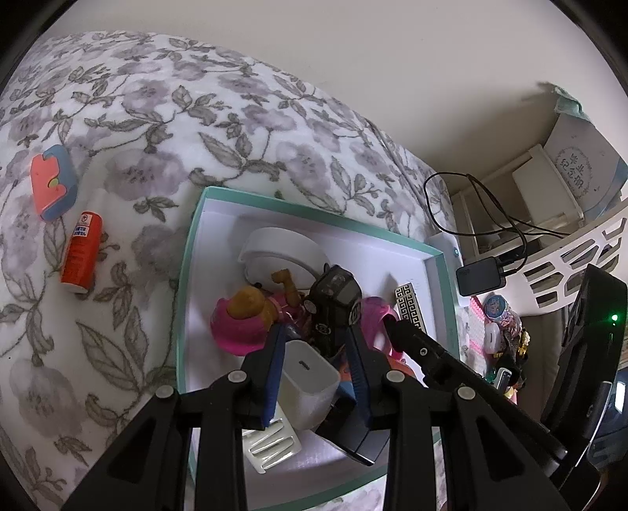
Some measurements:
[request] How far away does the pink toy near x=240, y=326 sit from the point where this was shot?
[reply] 12.5 cm
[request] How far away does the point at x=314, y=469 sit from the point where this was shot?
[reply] 14.8 cm
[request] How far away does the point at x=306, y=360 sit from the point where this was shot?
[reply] 12.9 cm
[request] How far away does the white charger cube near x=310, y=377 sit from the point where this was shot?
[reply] 11.8 cm
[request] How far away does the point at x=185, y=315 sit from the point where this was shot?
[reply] 14.2 cm
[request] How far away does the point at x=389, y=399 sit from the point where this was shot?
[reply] 6.9 cm
